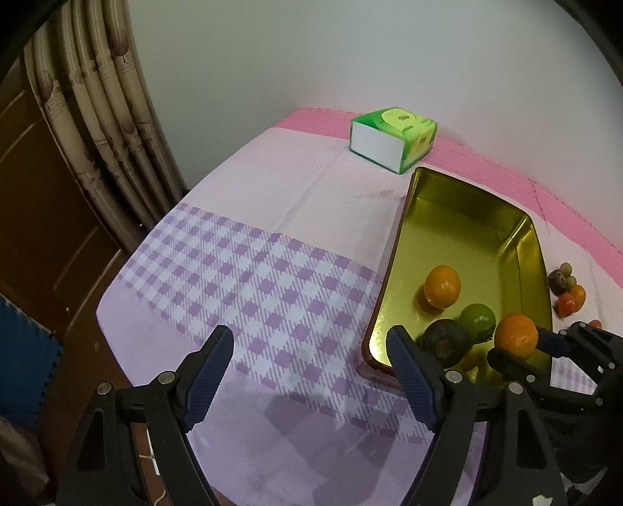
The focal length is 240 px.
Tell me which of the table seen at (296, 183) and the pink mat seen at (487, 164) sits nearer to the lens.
In the comparison between the table seen at (296, 183) and the pink mat seen at (487, 164), the closer to the camera is the table.

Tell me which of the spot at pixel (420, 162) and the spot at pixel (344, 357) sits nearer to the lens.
In the comparison between the spot at pixel (420, 162) and the spot at pixel (344, 357), the closer to the camera is the spot at pixel (344, 357).

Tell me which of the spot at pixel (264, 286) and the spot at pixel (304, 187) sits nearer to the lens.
In the comparison between the spot at pixel (264, 286) and the spot at pixel (304, 187), the closer to the camera is the spot at pixel (264, 286).

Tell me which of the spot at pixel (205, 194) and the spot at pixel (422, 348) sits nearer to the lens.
In the comparison between the spot at pixel (205, 194) and the spot at pixel (422, 348), the closer to the camera is the spot at pixel (422, 348).

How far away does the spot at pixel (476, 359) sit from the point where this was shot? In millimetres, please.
The picture puts the spot at pixel (476, 359) at a depth of 177 mm.

